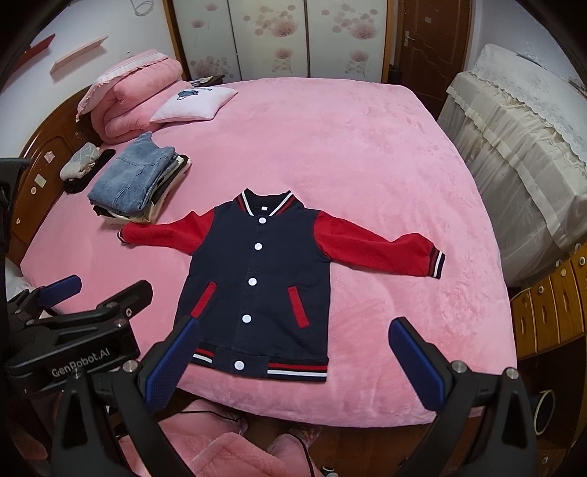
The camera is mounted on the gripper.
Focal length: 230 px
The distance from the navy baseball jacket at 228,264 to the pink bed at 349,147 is 51.7 cm.
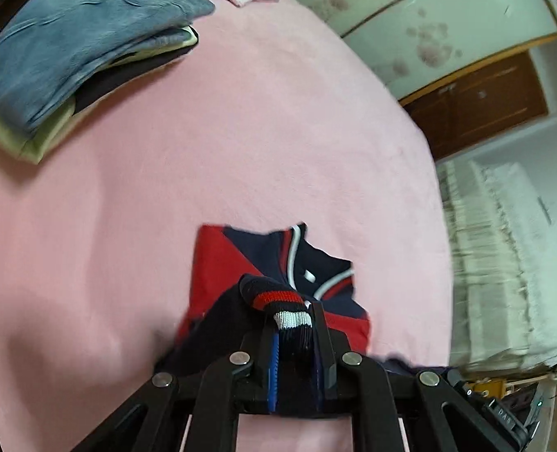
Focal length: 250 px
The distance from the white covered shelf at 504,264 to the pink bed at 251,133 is 137.6 cm.
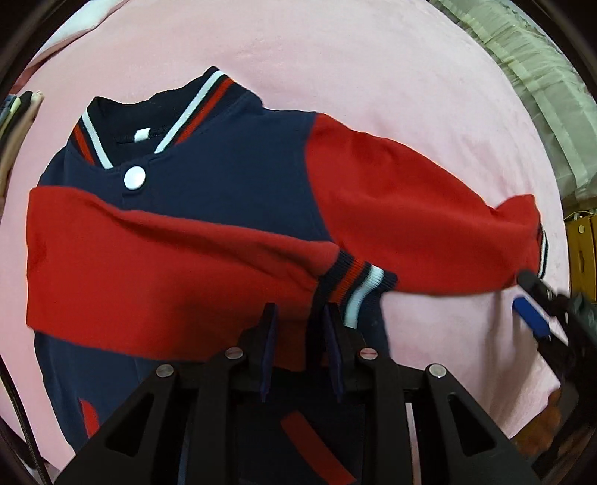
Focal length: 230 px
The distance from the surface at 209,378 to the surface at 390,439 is 5.5 cm.
